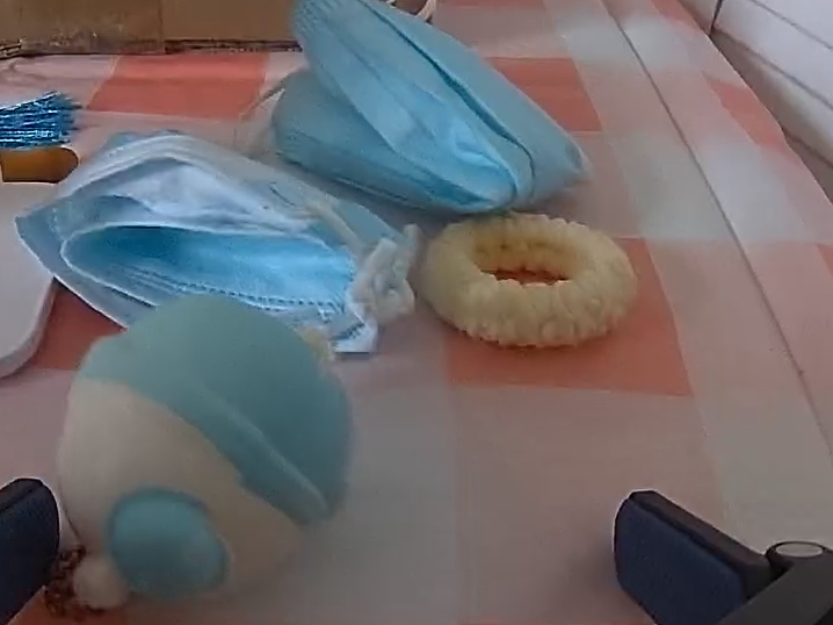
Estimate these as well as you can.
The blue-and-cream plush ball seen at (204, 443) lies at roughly 12.0cm from the camera.
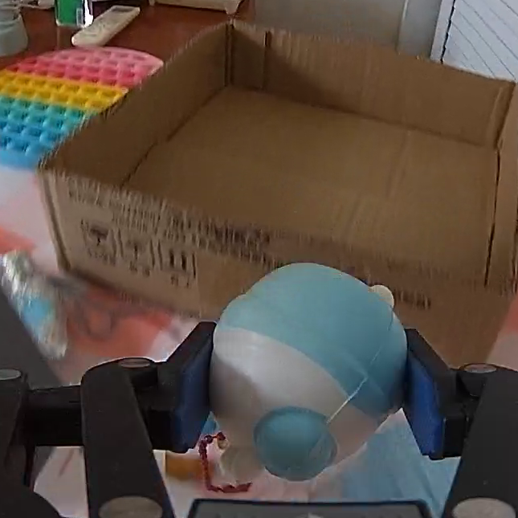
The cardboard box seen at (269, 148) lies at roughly 44.7cm from the camera.
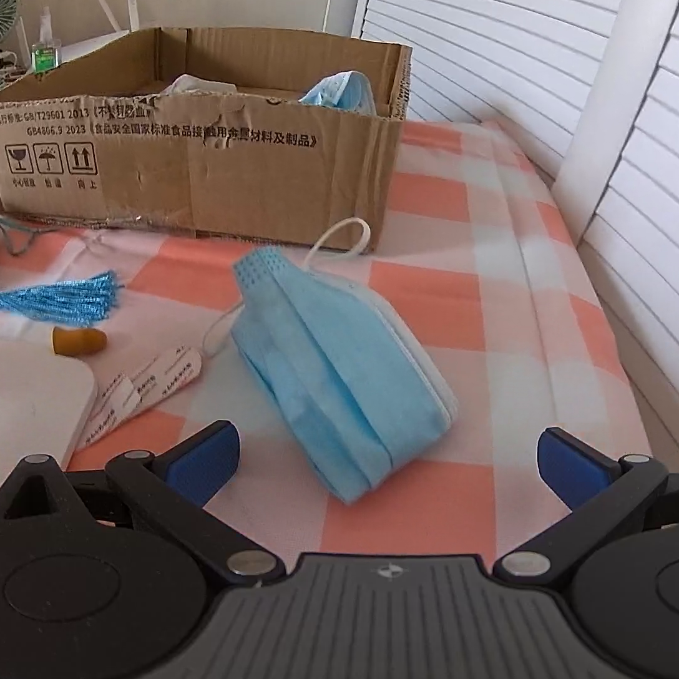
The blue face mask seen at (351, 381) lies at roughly 13.9cm from the camera.
